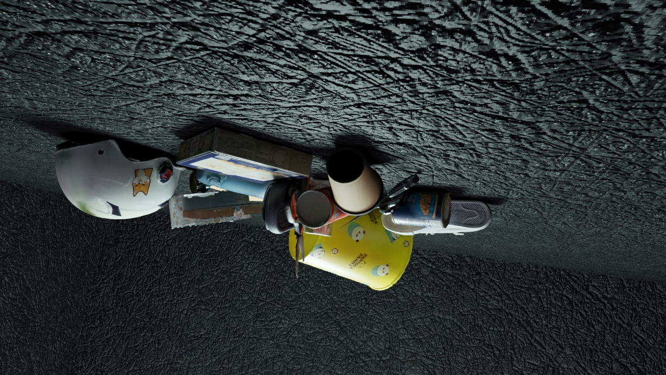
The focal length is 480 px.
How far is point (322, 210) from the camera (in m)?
0.898
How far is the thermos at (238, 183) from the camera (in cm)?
101.9
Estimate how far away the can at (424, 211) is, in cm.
100.0
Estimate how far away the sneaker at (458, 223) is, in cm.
107.1
